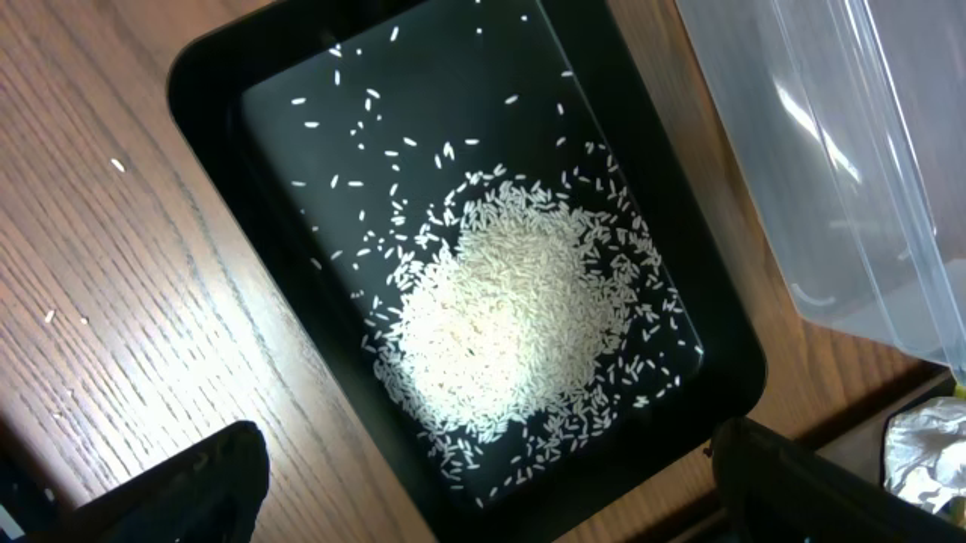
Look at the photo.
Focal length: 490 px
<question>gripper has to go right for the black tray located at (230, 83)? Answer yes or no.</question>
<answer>no</answer>
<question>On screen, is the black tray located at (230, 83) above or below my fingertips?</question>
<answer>above</answer>
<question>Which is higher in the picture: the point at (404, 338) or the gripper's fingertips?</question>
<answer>the point at (404, 338)</answer>
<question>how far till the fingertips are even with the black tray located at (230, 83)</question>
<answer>16.1 cm</answer>
